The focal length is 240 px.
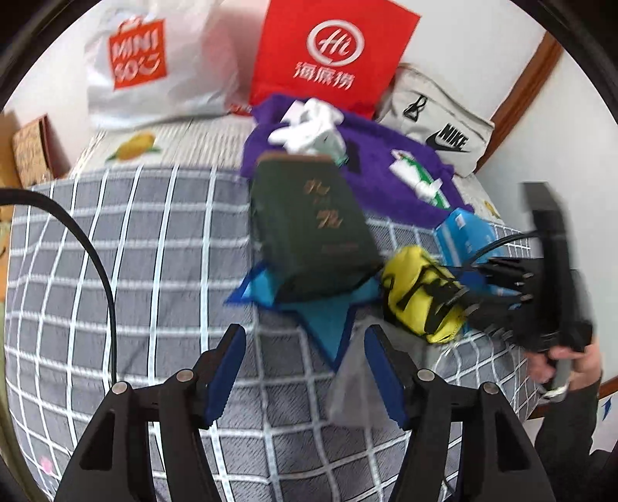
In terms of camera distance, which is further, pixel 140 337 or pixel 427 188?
pixel 427 188

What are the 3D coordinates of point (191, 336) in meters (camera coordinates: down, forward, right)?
(0.052, 0.159, -0.085)

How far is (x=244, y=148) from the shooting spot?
204 mm

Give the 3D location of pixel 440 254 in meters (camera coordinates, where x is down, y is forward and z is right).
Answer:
(-0.019, 0.289, 0.186)

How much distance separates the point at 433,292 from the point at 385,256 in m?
0.078

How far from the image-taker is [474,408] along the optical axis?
5.6cm

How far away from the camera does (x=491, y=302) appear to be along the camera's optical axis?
146mm

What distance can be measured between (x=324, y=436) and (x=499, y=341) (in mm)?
282

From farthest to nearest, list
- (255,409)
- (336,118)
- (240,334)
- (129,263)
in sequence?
(336,118) > (129,263) > (255,409) > (240,334)

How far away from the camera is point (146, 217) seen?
0.186m

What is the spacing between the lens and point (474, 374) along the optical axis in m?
0.212

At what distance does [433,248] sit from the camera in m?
0.290

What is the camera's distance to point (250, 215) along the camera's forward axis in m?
0.220

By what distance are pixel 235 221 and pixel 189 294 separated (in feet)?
0.264

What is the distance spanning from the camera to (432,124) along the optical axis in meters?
0.360

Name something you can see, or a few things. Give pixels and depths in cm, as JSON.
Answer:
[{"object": "grey scrap", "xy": [348, 386], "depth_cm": 17.4}, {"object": "pouch", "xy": [417, 292], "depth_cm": 19.7}, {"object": "blue star mat", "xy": [328, 324], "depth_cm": 19.9}]

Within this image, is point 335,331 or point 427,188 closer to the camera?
point 335,331

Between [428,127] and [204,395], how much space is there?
52.0cm
